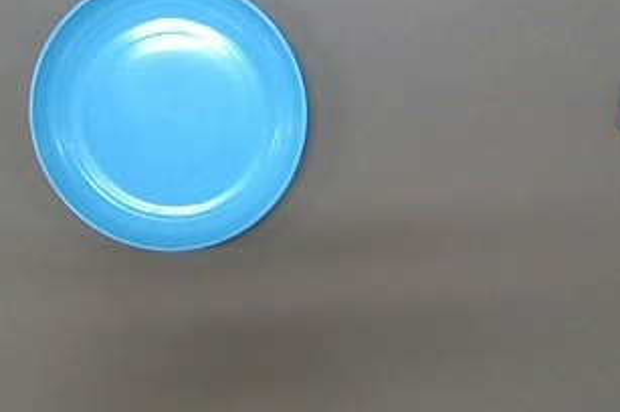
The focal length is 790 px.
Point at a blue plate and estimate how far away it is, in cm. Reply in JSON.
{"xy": [168, 93], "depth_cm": 57.2}
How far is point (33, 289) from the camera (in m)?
0.60
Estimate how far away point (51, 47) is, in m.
0.55
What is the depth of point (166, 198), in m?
0.58
